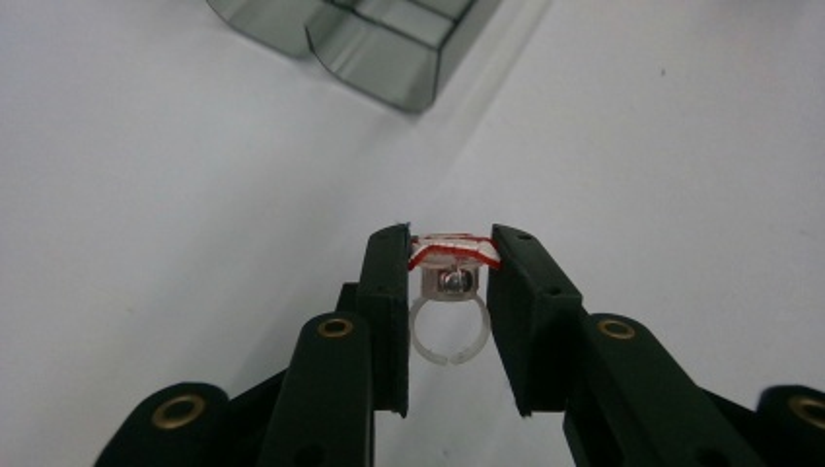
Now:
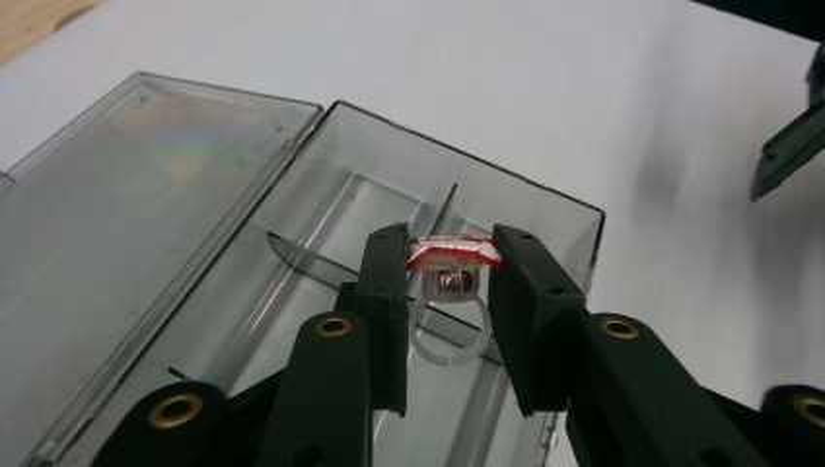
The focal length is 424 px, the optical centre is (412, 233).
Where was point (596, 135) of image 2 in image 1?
out of view
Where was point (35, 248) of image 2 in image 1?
out of view
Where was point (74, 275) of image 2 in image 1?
out of view
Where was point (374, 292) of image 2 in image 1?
on the gripper
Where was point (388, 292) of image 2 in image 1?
on the gripper
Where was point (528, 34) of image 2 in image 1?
out of view
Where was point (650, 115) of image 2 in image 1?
out of view
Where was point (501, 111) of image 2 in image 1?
out of view
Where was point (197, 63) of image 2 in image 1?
out of view
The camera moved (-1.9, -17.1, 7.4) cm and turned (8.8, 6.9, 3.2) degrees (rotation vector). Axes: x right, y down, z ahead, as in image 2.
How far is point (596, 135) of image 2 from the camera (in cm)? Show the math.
In image 1: out of view, so can't triangulate
Depth: about 25.8 cm
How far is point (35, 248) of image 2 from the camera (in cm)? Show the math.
In image 1: out of view, so can't triangulate
Depth: about 18.1 cm
